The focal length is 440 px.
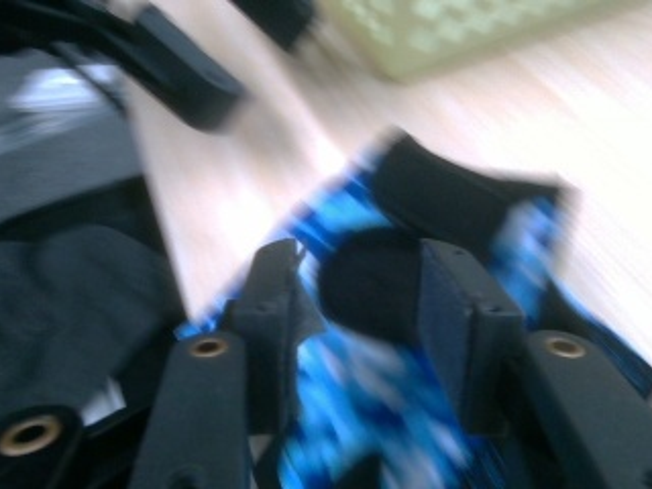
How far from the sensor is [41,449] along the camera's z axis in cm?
5.4

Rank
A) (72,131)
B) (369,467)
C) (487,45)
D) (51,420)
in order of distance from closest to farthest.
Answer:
(51,420)
(369,467)
(487,45)
(72,131)

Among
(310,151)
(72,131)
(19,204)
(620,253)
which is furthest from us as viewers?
(72,131)

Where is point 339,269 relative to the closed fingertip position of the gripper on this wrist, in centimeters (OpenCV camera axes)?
(-0.2, 0.2, 2.8)

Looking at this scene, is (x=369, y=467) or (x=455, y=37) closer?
(x=369, y=467)

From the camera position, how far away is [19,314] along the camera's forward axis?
0.842 feet

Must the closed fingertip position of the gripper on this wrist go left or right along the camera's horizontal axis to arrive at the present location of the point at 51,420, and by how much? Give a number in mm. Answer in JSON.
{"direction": "left", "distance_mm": 44}

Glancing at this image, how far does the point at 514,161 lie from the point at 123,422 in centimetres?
17.9

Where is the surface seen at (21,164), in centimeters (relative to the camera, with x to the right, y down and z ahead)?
(-75.8, -20.1, 107.9)

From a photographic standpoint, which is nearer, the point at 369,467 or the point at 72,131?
the point at 369,467

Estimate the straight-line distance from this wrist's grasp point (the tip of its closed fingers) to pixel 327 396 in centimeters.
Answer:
4.3

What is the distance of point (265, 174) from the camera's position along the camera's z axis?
19.5cm

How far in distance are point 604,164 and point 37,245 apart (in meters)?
0.34

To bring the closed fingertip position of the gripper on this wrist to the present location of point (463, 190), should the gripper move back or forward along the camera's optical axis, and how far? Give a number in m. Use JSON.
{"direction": "forward", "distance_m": 0.026}

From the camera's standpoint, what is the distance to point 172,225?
18.3 centimetres

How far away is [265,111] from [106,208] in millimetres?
246

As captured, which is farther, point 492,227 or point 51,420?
point 492,227

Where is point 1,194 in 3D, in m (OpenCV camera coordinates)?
(-0.774, -0.119, 1.031)

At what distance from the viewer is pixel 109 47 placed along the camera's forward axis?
12.8 centimetres

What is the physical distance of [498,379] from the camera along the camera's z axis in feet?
0.24

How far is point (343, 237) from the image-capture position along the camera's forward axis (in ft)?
0.47

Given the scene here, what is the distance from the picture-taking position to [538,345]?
2.70 inches

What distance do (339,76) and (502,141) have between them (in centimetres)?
8.7

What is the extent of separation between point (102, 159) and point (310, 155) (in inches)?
40.90

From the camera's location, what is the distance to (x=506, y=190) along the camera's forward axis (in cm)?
13.4

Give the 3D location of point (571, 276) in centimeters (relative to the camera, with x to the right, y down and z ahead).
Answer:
(8.8, 1.1, 16.1)

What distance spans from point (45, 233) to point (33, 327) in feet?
0.52
